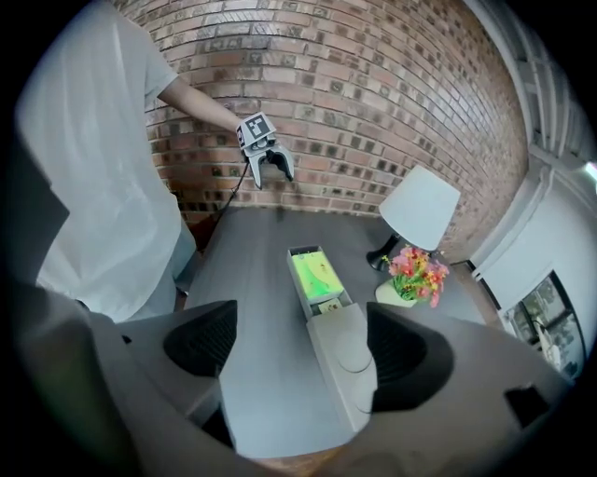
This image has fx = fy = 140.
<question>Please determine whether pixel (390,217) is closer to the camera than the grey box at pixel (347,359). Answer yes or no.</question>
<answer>No.</answer>
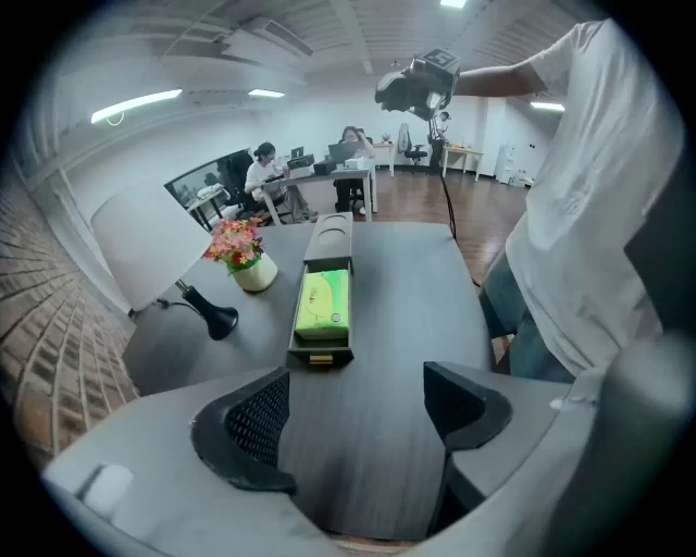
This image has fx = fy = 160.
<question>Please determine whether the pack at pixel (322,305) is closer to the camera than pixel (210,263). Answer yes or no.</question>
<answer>Yes.</answer>
